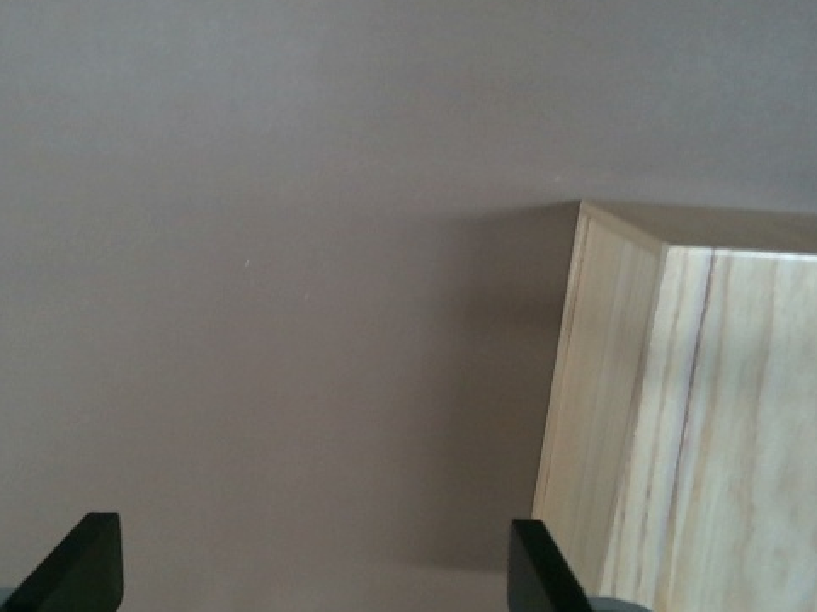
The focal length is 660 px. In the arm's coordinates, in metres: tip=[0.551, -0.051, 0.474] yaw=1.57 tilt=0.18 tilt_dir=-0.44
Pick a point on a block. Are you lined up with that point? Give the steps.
Block: pixel (717, 471)
Going straight down, the gripper lands at: (384, 249)
Gap right in the image ≈ 0.231 m
Gap up in the image ≈ -0.120 m
Image right, in the arm's axes = (cos(yaw), sin(yaw)) = (cos(1.57), sin(1.57)) = (0.001, 1.000)
Image up, in the arm's axes = (-sin(yaw), cos(yaw)) = (-1.000, 0.001)
Move = gap right * image right + gap up * image up = 0.231 * (0.001, 1.000) + (-0.120) * (-1.000, 0.001) = (0.120, 0.231) m
Goal = tip + move = (0.551, -0.051) + (0.120, 0.231) = (0.671, 0.180) m
Length of the move = sqrt(0.120^2 + 0.231^2) = 0.260 m
Lined up (within 0.02 m)? 0.260 >= 0.02, so no
